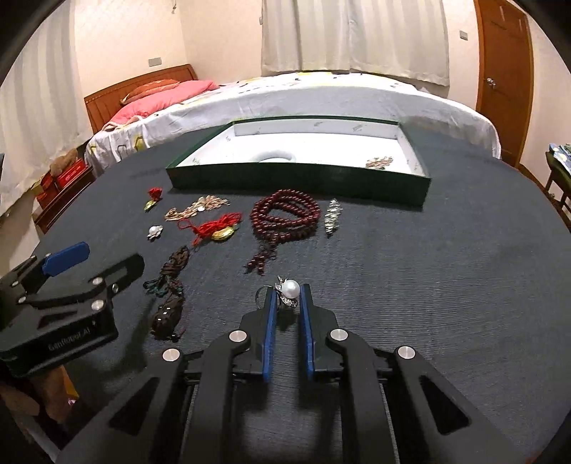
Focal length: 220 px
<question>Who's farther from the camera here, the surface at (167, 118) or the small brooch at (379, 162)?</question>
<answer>The surface at (167, 118).</answer>
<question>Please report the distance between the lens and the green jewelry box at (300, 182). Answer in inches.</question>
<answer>About 8.8 in.</answer>
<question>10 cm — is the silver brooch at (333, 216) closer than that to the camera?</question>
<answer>No.</answer>
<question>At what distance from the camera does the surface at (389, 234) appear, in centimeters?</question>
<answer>About 17.6 cm from the camera.</answer>
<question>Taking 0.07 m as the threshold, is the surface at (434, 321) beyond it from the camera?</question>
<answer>Yes.</answer>
